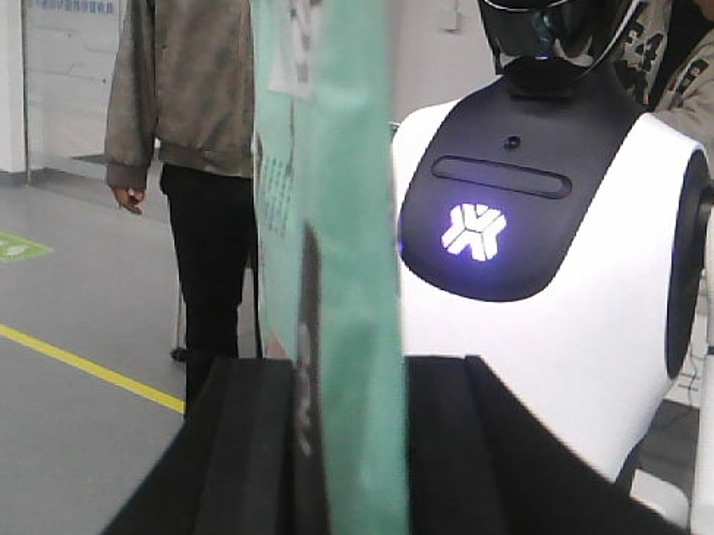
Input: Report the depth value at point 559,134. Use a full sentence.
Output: Along the camera's viewing axis, point 559,134 is 66 cm out.
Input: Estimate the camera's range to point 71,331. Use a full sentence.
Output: Point 71,331 sits 302 cm from the camera.
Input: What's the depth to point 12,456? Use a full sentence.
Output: From where the picture was taken, point 12,456 is about 218 cm away.
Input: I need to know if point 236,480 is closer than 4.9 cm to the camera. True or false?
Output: false
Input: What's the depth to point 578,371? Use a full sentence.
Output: Point 578,371 is at a depth of 62 cm.
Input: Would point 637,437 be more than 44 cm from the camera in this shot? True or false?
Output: true
